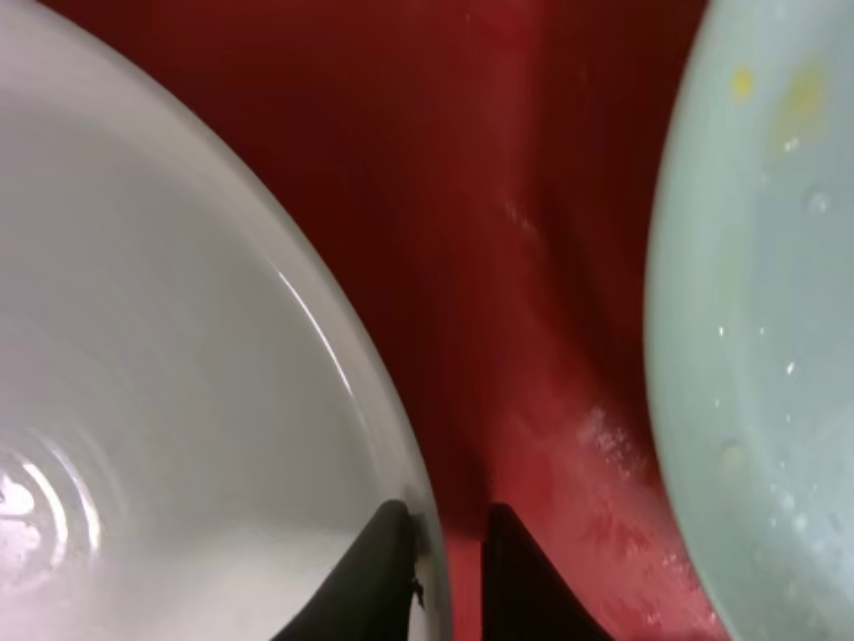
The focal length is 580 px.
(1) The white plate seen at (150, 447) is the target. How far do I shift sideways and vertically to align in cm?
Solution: Roughly 5.4 centimeters to the left and 0.6 centimeters up.
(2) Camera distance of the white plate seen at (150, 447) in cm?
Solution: Looks like 10.6 centimeters.
